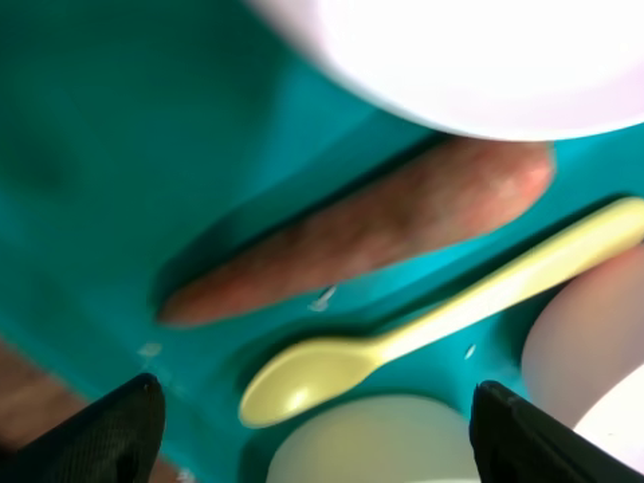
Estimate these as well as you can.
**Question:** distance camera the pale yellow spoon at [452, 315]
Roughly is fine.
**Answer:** around 152 millimetres

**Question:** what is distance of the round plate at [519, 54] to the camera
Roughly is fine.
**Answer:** around 105 millimetres

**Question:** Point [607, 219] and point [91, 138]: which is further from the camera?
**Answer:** point [607, 219]

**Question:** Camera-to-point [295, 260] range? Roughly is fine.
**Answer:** around 121 millimetres

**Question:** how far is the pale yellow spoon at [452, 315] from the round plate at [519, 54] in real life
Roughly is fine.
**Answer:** around 85 millimetres

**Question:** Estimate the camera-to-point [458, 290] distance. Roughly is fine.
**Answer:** around 158 millimetres

